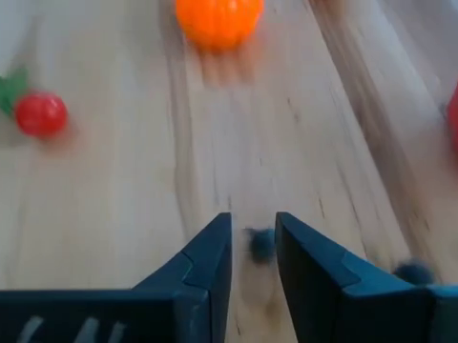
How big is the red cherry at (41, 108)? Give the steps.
Physical size ≈ 2.3 cm
Edge pixels: (41, 92), (41, 136)
Size in pixels = 136 - 92 = 44 px
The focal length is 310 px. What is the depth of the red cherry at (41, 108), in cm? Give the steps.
Depth = focal length × physical size / size in pixels = 310 × 2.3 / 44 = 16.2 cm
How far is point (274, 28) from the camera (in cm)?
19.9
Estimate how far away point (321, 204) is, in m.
0.145
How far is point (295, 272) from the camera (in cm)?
8.5
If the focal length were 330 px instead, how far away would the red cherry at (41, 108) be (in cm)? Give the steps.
Depth = focal length × physical size / size in pixels = 330 × 2.3 / 44 = 17.2 cm
